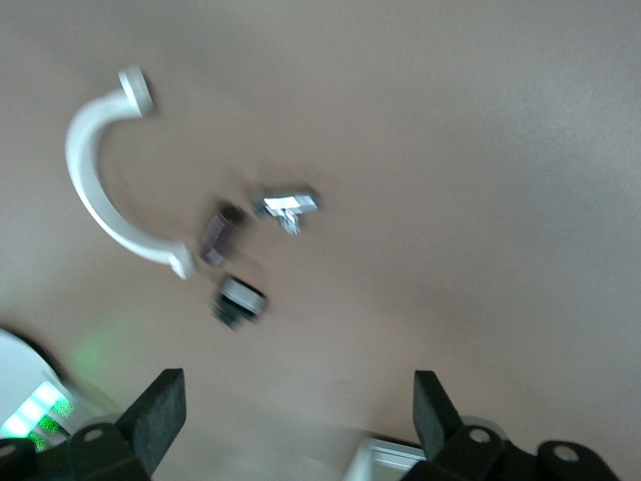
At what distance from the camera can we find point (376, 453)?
53.1 centimetres

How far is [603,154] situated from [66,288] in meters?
0.589

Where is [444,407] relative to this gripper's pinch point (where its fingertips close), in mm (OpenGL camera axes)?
(48, 11, 43)

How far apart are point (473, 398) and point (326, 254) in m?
0.274

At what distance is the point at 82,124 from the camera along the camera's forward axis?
34.3 centimetres

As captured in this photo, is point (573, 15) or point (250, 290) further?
point (250, 290)

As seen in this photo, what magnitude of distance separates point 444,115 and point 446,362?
288 mm

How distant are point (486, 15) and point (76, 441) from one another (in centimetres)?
33.3

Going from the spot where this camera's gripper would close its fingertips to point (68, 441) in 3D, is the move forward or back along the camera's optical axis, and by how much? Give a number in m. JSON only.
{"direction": "back", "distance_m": 0.060}

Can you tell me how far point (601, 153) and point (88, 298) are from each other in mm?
569

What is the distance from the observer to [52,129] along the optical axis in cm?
37.1

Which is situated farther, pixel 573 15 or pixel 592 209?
pixel 592 209

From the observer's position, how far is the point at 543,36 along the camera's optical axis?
278mm

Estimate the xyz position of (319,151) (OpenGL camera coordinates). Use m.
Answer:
(-0.003, 0.083, -0.346)

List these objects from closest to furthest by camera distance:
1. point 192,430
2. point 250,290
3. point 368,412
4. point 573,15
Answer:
point 573,15 < point 250,290 < point 368,412 < point 192,430

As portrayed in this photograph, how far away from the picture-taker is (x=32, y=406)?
0.546 metres

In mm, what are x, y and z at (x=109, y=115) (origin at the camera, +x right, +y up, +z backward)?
(-190, 115, -342)

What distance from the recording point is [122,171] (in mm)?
385

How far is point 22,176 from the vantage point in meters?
0.405

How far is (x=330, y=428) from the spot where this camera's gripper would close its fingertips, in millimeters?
445

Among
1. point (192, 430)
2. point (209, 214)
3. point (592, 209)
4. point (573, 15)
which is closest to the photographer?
point (573, 15)

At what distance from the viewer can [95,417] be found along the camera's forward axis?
0.626 meters

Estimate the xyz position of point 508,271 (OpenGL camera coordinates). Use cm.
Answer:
(18.2, -2.6, -38.2)

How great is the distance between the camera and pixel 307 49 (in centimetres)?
30.4

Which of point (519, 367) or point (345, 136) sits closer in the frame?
point (345, 136)

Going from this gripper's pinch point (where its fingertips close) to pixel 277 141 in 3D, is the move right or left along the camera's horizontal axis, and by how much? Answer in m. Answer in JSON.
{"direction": "left", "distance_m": 0.030}

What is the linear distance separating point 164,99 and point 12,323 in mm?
420
